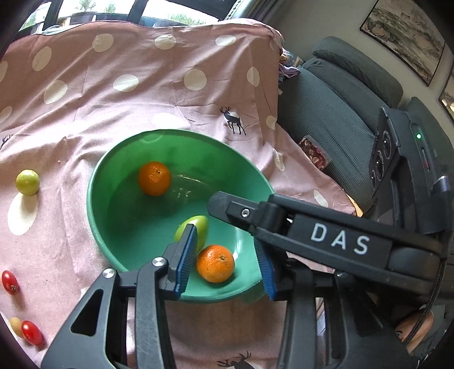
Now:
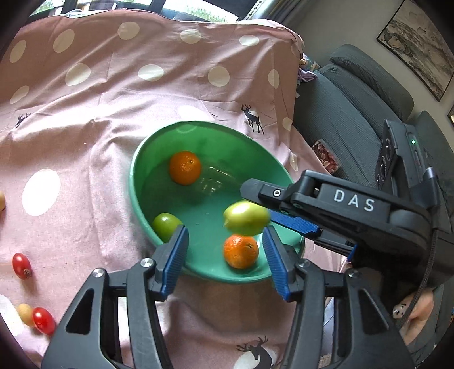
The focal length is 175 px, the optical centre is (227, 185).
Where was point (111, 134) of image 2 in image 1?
[82, 150]
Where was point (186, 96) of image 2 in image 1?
[162, 103]
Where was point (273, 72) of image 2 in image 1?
[252, 70]
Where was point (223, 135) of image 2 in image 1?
[191, 141]
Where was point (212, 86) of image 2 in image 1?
[189, 91]
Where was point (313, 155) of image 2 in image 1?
[301, 153]
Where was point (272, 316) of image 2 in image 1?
[257, 330]
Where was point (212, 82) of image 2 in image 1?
[189, 87]
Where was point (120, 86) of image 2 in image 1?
[95, 100]
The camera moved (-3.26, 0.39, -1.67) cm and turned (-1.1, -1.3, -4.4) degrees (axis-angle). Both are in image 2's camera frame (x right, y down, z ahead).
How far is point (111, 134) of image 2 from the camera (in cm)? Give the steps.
Same point in image 1: (82, 150)
Lens distortion: too large to triangulate
Depth ≈ 19.4 cm
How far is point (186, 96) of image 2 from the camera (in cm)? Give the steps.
Same point in image 1: (162, 103)
Lens distortion: too large to triangulate
Depth ≈ 39.7 cm
